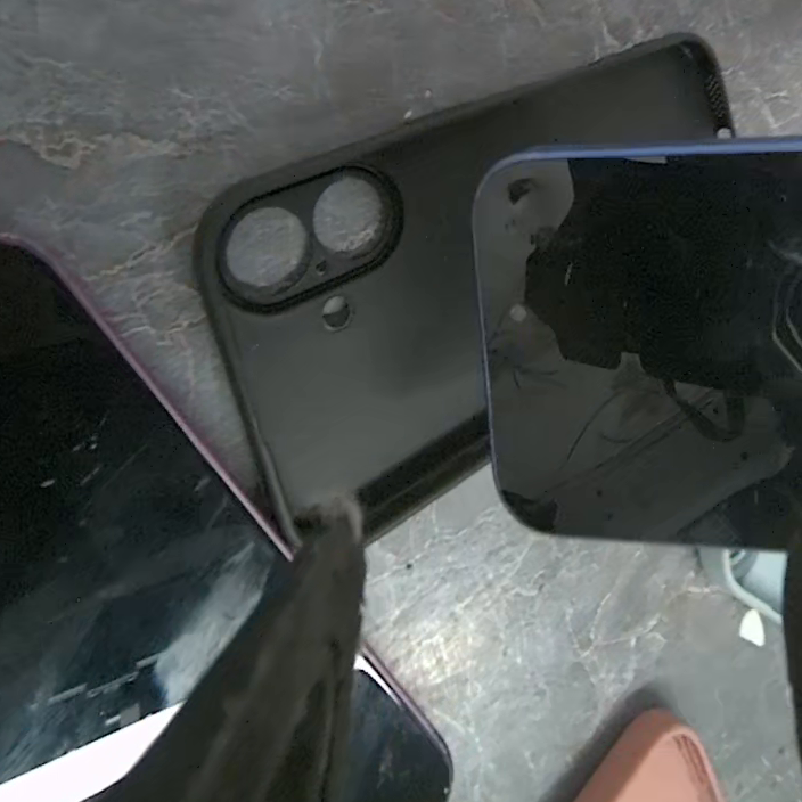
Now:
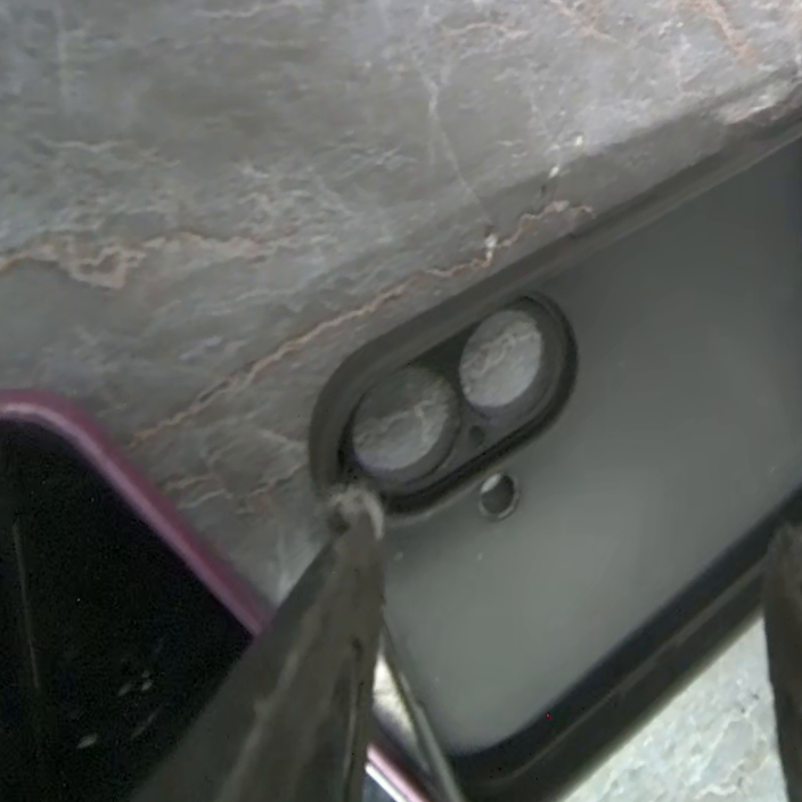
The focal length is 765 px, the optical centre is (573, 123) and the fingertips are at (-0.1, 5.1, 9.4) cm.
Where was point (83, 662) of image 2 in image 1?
[49, 424]
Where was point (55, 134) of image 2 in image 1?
[32, 52]
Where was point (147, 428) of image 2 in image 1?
[92, 275]
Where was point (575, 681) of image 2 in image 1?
[389, 463]
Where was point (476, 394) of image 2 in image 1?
[325, 238]
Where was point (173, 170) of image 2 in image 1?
[120, 86]
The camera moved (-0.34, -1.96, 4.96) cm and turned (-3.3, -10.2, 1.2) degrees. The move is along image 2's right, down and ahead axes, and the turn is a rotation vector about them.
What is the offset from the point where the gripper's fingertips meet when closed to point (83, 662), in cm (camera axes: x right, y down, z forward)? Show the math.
Match in image 1: (49, 424)
Lens distortion: small
Corrected for the turn = (49, 424) rotated by (3.3, 10.2, -1.2) degrees = (242, 357)
Shift in y = 357 - 662 = -305 px
Pixels from centre = 357 - 123 = 234 px
Depth = (focal length · move down - pixels from centre · move ahead) / shift = (765 · (-1.96) - 234 · 4.96) / (-305) = (-1499.4 - 1160.64) / (-305) = -2660.04 / (-305) = 8.7 cm
Right of the camera ≈ -5.6 cm
Down from the camera ≈ 5.8 cm
Offset = (right, down, depth) - fingertips = (-5.6, 5.8, 8.7) - (-0.1, 5.1, 9.4) = (-5.5, 0.7, -0.7) cm
Is that point where the fingertips would close? no
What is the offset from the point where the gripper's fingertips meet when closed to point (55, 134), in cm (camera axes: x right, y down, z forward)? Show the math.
Match in image 1: (32, 52)
Lens distortion: small
Corrected for the turn = (32, 52) rotated by (3.3, 10.2, -1.2) degrees = (211, 25)
Shift in x = 211 - 55 = 156 px
Pixels from centre = 211 - 573 = -362 px
Depth = (focal length · move right - pixels from centre · move ahead) / shift = (765 · (-0.34) - (-362) · 4.96) / 156 = (-260.1 - (-1795.52)) / 156 = 1535.42 / 156 = 9.8 cm
Right of the camera = (x - centre x) · depth / focal length = (55 - 573) · 9.8 / 765 = -6.6 cm
Down from the camera = (y - centre y) · depth / focal length = (134 - 123) · 9.8 / 765 = 0.1 cm
Offset = (right, down, depth) - fingertips = (-6.6, 0.1, 9.8) - (-0.1, 5.1, 9.4) = (-6.5, -5.0, 0.4) cm
Is that point where the fingertips would close? no
